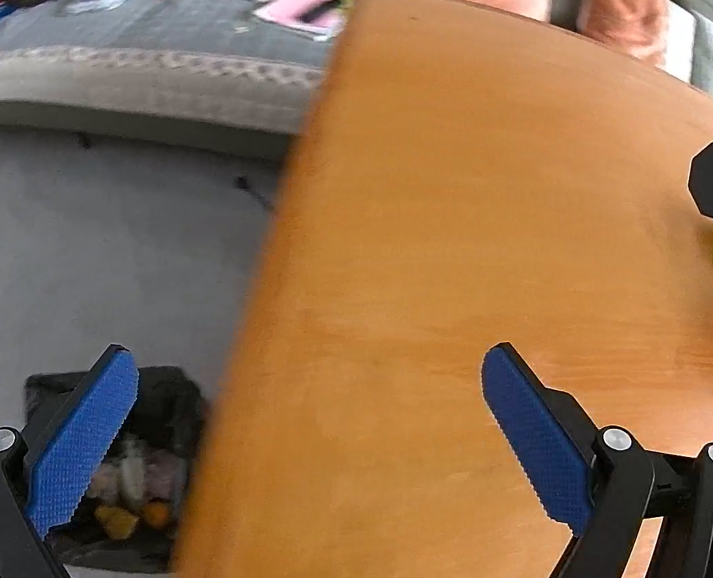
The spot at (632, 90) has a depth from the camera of 39.5 cm.
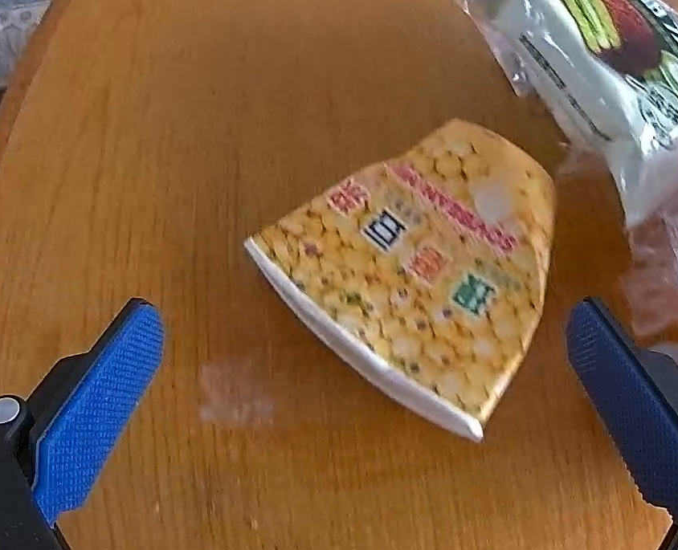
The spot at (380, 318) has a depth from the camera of 15.5 cm.
